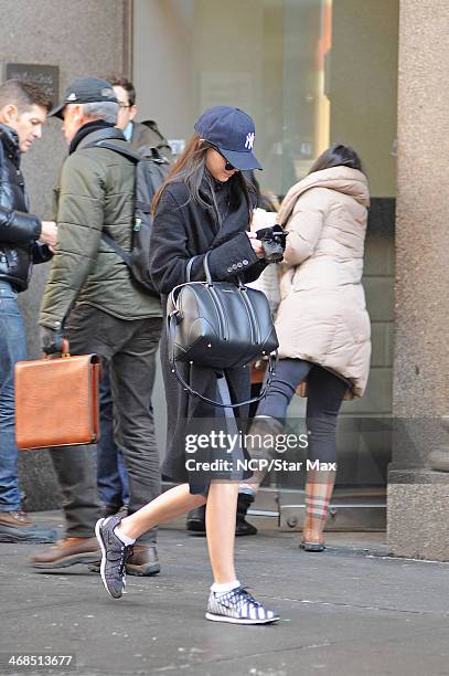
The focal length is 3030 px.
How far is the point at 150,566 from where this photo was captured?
509 inches

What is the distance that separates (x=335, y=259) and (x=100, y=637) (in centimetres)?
494

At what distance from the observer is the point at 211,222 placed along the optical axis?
1137 cm

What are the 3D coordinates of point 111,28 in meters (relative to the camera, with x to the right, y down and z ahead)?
(-0.68, -1.87, 18.29)

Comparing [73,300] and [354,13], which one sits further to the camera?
[354,13]

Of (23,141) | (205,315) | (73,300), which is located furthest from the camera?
(23,141)

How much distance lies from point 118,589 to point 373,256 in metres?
6.40

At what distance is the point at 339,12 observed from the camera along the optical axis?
59.8 feet

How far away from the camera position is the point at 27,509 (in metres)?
17.7

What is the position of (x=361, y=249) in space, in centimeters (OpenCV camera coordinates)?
(69, -45, 1519)

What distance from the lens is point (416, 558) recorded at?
14.3m

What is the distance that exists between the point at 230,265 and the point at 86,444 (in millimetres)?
1849

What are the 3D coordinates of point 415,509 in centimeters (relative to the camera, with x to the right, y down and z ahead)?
(90, 81, 1431)

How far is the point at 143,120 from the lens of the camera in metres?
17.6

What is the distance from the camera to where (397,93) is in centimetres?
1644

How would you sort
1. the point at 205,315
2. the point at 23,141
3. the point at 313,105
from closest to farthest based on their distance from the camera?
the point at 205,315, the point at 23,141, the point at 313,105

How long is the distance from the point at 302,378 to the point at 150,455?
1734 mm

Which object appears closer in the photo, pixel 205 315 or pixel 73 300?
pixel 205 315

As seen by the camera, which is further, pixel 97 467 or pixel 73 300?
pixel 97 467

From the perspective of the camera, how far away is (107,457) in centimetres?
1619

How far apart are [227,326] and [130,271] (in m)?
2.73

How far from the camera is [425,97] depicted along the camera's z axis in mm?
14813

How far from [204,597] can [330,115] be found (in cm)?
678
